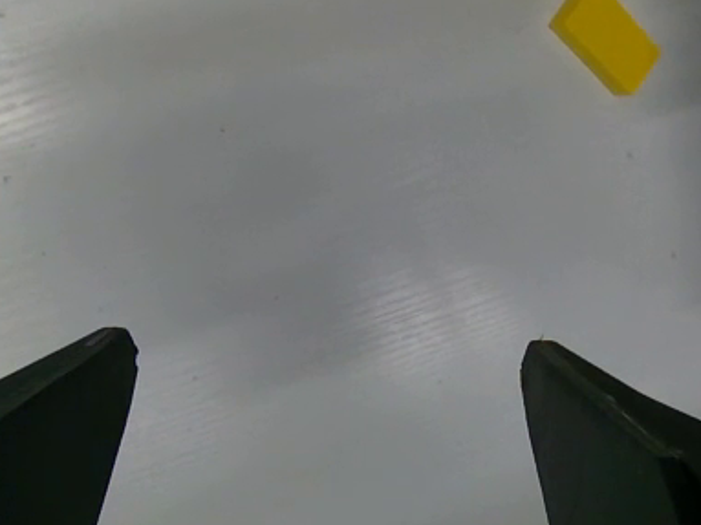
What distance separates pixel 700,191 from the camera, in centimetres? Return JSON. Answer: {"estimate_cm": 36.7}
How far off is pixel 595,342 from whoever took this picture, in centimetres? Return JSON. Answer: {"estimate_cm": 36.3}
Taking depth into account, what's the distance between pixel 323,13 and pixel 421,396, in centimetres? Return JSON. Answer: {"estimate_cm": 17.3}
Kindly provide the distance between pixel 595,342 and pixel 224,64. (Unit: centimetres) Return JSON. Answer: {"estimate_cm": 22.6}
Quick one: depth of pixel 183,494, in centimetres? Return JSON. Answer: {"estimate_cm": 30.1}
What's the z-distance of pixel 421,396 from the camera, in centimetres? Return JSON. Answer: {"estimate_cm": 33.3}
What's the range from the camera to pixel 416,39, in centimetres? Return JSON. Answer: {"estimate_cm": 29.7}
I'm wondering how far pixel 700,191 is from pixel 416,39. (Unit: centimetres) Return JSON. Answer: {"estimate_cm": 17.7}
